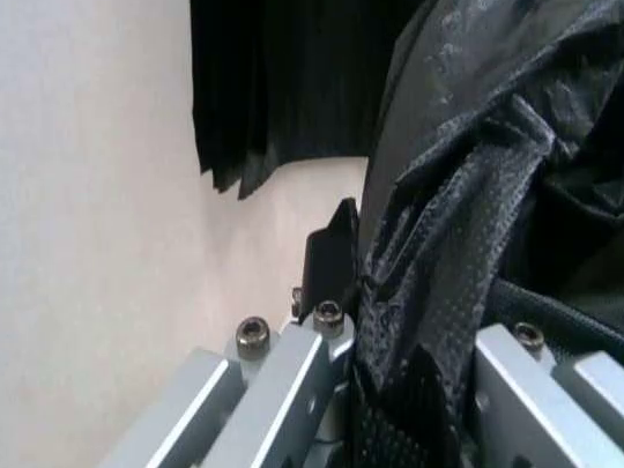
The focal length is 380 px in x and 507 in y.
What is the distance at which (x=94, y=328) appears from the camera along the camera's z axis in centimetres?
34.0

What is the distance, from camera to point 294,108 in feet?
1.162

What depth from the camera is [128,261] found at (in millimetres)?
338

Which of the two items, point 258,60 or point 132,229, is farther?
point 132,229

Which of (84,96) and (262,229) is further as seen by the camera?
(262,229)

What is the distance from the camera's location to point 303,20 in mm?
332

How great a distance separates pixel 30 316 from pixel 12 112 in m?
0.123

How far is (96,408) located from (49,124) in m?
0.194

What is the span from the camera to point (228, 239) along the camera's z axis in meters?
0.372

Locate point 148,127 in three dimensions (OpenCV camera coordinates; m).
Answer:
(-0.137, -0.067, 0.319)

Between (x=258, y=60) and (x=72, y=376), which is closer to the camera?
(x=258, y=60)

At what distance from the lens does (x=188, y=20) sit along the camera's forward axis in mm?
315

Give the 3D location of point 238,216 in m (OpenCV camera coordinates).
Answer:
(-0.071, -0.013, 0.372)

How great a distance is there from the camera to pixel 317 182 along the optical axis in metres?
0.392

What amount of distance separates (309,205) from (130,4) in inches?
8.07

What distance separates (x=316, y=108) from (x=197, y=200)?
0.430 ft

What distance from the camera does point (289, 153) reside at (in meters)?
0.366
